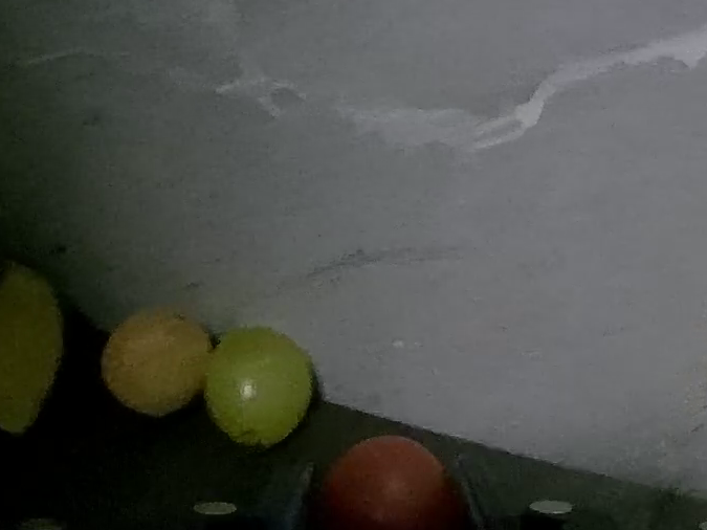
- Would the horizontal pixel coordinate of the centre be smaller than that of the small yellow fruit at x=154, y=359?
- no
- Someone directly in front of the camera, looking back at it, wants to face the small yellow fruit at x=154, y=359. Should they turn left or right?
- right
